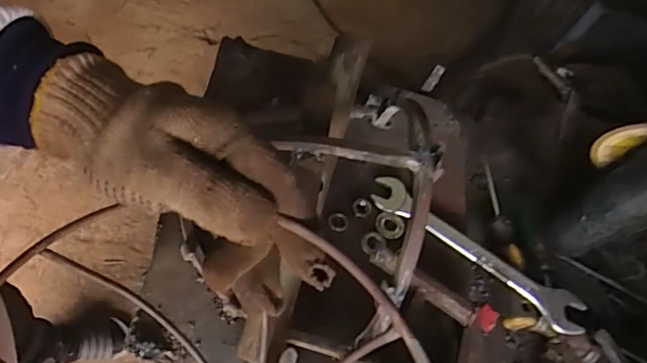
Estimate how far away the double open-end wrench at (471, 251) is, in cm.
47.8
